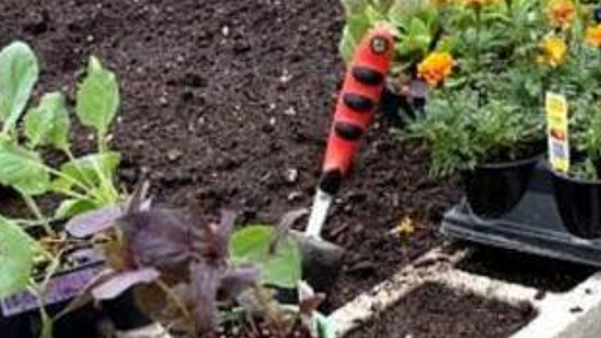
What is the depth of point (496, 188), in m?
2.32
